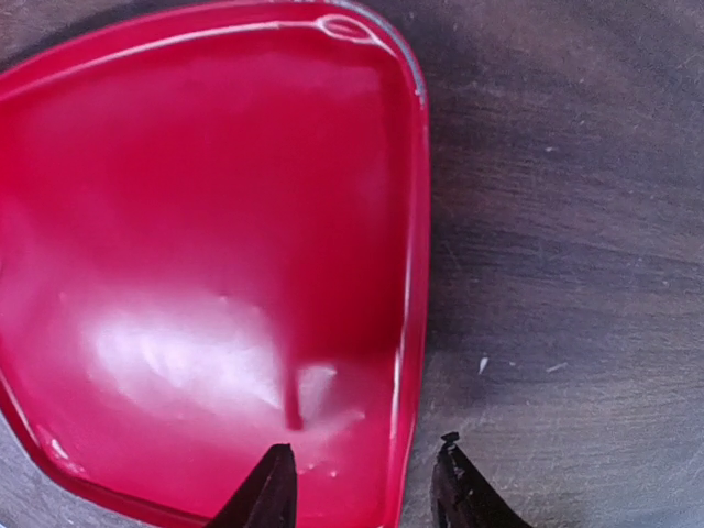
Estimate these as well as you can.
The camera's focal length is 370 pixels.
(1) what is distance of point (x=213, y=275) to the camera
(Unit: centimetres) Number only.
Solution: 9.4
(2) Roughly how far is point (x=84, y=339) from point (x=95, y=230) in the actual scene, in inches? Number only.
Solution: 1.7
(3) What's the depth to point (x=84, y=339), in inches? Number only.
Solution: 4.1
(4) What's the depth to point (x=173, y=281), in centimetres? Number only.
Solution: 9.5
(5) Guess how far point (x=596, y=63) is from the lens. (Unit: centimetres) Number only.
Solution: 7.0
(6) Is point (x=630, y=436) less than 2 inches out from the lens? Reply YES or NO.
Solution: NO.
